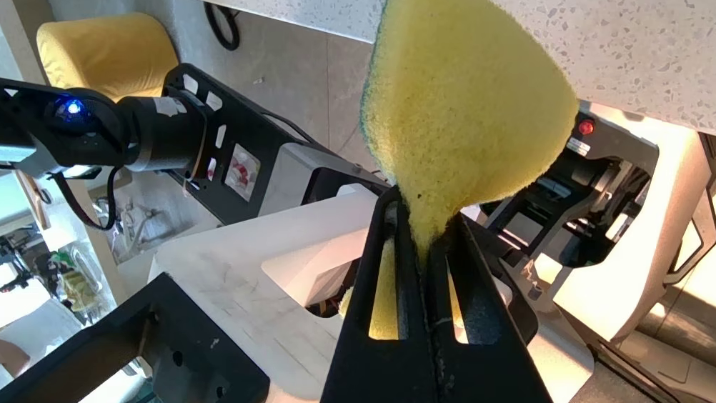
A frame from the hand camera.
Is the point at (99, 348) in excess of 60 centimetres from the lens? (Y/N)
N.

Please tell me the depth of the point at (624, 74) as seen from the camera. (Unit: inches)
9.9 inches.

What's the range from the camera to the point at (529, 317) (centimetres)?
39.0 centimetres.

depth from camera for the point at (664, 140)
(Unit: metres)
0.810 metres.

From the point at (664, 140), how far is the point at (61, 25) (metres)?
2.186 metres.

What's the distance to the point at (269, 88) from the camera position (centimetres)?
191.1 centimetres.

